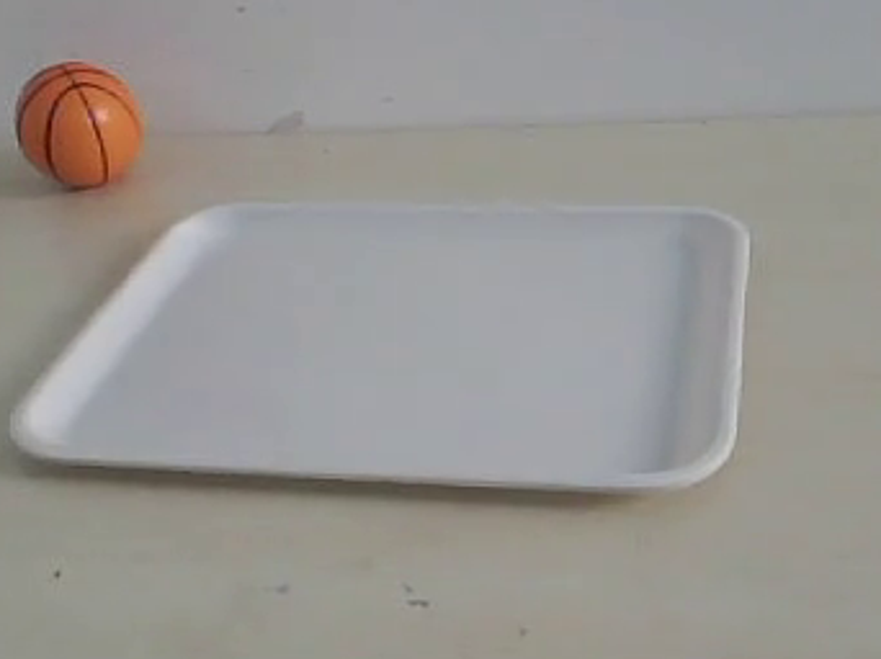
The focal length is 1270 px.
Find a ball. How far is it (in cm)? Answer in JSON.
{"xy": [78, 122], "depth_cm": 62.0}
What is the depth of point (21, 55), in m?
0.681
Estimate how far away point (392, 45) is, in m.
0.653
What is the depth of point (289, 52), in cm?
66.2
